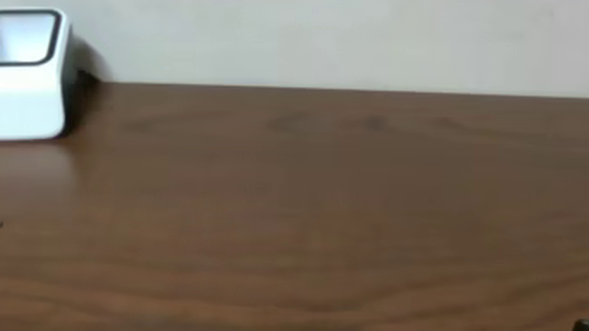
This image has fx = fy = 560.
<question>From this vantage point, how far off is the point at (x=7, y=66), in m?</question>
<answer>Roughly 0.463 meters.</answer>
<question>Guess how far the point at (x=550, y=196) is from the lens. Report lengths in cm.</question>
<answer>It's roughly 45.4 centimeters from the lens.</answer>
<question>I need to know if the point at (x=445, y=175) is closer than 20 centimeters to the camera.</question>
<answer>no</answer>
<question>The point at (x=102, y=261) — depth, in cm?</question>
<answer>Somewhere near 35.7 centimeters.</answer>
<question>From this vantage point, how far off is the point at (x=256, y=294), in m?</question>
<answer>It's 0.341 meters away.</answer>
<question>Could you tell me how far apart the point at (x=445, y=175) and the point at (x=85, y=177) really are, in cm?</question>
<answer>approx 29.6 centimeters</answer>
